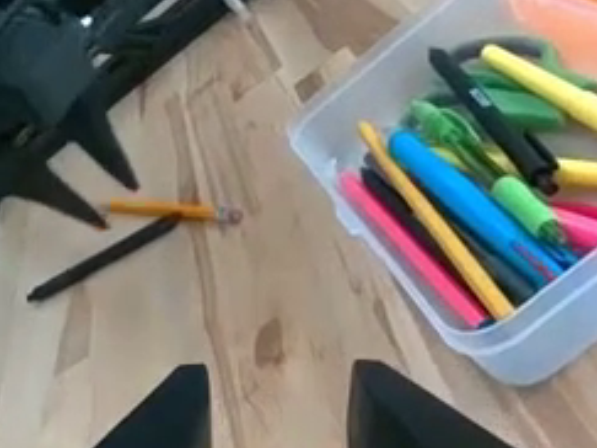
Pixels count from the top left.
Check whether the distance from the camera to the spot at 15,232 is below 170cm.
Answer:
yep
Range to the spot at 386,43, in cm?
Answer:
approx. 43.1cm
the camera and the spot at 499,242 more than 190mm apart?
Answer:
yep
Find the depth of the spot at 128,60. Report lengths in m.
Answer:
approx. 0.759m
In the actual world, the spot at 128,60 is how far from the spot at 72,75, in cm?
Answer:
approx. 32.3cm
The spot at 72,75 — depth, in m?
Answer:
approx. 0.446m
